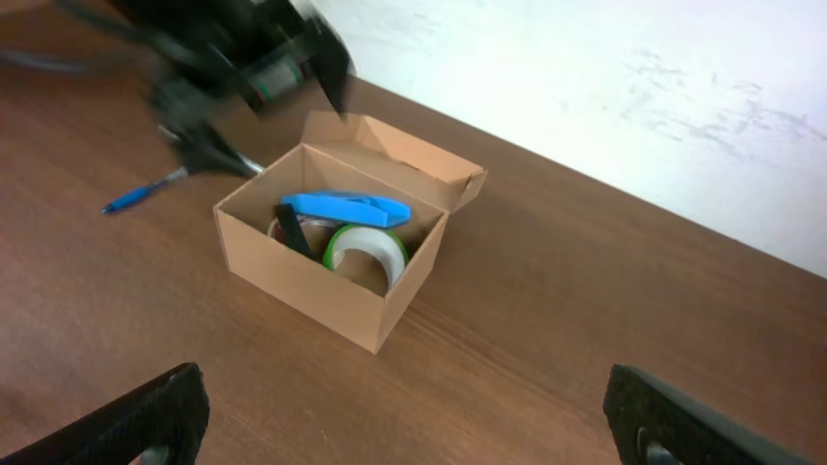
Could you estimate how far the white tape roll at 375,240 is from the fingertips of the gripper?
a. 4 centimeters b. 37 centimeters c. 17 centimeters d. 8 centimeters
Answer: b
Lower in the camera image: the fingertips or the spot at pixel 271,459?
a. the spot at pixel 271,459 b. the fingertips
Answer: a
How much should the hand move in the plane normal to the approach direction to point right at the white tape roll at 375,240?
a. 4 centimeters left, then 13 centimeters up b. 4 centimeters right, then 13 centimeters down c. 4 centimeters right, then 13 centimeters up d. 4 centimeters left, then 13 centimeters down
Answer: d
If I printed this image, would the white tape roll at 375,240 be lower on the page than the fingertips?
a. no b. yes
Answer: a
